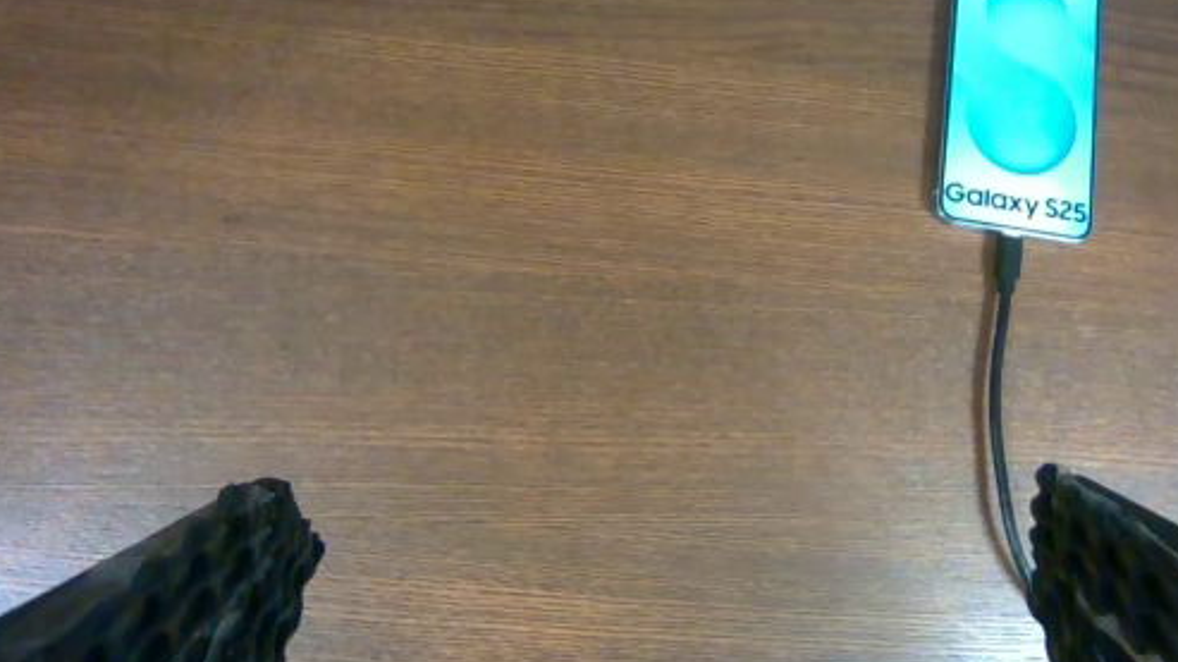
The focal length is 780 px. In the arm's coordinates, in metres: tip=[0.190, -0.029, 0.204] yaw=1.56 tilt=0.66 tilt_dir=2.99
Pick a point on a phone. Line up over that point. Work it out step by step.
Phone: pixel (1023, 56)
Spot straight below the gripper: (615, 435)
Error right in the image: about 0.178 m
Error up in the image: about 0.165 m
Image right, in the arm's axes = (cos(yaw), sin(yaw)) = (cos(1.56), sin(1.56)) = (0.011, 1.000)
Image up, in the arm's axes = (-sin(yaw), cos(yaw)) = (-1.000, 0.011)
Move = error right * image right + error up * image up = 0.178 * (0.011, 1.000) + 0.165 * (-1.000, 0.011) = (-0.163, 0.180) m
Goal = tip + move = (0.190, -0.029) + (-0.163, 0.180) = (0.027, 0.151) m
Distance to move = sqrt((-0.163)^2 + 0.180^2) = 0.243 m
Lined up already (within 0.02 m)? 0.243 >= 0.02, so no
